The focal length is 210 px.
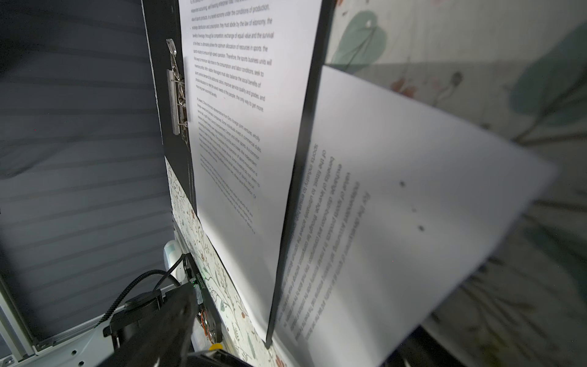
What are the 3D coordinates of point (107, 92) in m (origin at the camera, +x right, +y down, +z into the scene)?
(-0.413, -0.190, 0.483)

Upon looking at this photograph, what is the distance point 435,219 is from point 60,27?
0.675 m

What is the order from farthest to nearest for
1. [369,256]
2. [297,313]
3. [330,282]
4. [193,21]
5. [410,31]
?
[193,21], [297,313], [330,282], [369,256], [410,31]

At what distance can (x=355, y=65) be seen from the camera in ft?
0.266

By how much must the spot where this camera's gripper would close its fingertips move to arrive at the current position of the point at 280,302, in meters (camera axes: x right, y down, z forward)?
(-0.001, 0.044, 0.073)

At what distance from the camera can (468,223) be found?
0.063 metres

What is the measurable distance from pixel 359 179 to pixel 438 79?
42mm

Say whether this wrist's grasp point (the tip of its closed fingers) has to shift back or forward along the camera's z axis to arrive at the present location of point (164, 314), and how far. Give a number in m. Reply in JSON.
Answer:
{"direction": "back", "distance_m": 0.022}

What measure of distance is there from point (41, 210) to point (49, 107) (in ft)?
0.733

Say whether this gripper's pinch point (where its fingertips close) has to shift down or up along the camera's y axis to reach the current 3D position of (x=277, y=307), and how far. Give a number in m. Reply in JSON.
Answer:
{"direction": "down", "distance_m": 0.051}

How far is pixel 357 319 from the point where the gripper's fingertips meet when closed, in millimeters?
44

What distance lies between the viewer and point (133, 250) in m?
0.625

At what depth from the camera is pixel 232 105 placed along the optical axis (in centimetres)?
17.0

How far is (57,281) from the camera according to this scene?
53.3cm

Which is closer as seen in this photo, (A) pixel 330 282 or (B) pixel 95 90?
(A) pixel 330 282

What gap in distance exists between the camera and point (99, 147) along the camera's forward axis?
0.505m

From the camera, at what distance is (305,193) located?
119 mm

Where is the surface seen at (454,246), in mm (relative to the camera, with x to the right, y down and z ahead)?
(56, 20, 66)

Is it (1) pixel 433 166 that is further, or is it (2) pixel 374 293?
(2) pixel 374 293

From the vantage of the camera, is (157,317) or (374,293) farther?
(374,293)

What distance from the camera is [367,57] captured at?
0.077 meters

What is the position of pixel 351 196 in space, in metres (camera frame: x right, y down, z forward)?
(0.031, 0.008, 0.095)

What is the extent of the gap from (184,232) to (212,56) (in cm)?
42.8

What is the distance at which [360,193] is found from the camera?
0.091 metres

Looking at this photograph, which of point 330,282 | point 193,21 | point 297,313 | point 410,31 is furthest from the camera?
point 193,21

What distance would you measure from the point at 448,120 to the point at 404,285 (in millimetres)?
60

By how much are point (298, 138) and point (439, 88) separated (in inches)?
2.55
